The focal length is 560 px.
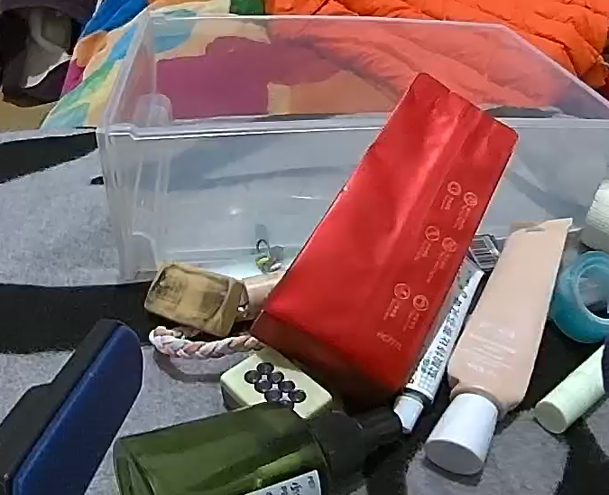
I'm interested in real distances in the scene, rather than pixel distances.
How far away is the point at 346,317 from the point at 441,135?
0.286 feet

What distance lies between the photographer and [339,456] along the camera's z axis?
162 millimetres

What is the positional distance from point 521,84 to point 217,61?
20.6cm

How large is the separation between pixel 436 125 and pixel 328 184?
0.053 m

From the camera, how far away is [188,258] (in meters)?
0.252

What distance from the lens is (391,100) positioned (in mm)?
385

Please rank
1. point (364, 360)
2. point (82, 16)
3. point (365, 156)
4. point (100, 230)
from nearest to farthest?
point (364, 360) → point (365, 156) → point (100, 230) → point (82, 16)

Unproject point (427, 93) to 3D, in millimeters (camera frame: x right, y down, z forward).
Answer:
(52, -65, 225)

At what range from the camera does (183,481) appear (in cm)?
12.6

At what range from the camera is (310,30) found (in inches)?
13.53

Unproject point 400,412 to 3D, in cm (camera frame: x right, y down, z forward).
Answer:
(3.3, 6.0, 19.2)

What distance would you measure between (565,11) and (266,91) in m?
0.463

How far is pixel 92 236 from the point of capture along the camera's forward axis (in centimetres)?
26.7

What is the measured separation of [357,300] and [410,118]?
0.080m

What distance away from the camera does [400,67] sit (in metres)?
0.370

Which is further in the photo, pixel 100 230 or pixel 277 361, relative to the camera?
pixel 100 230

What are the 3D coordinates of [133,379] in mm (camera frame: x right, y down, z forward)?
(-36, 28, 111)

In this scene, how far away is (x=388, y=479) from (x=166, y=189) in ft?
0.466

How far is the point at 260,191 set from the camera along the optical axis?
236 mm

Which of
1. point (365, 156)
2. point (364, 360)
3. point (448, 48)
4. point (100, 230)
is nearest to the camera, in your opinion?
point (364, 360)

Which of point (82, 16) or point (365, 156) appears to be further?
point (82, 16)

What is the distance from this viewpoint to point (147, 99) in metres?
0.319

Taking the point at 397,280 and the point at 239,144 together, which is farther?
the point at 239,144
